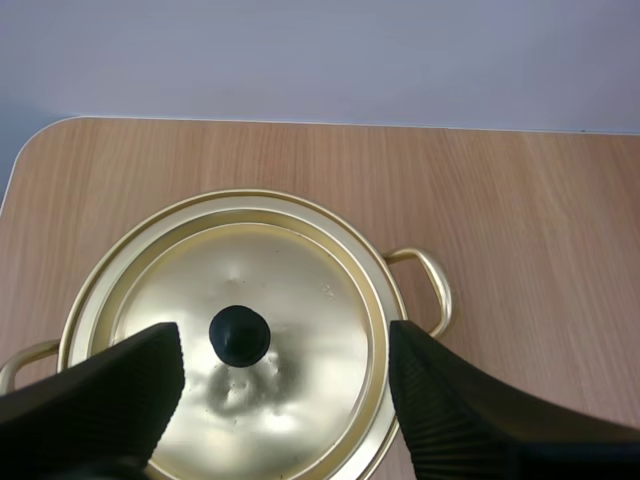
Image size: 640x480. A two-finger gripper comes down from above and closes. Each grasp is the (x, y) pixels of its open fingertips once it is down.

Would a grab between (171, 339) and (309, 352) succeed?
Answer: Yes

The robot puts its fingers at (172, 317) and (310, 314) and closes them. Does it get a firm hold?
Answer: Yes

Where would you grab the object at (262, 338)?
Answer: [[201, 374], [280, 304]]

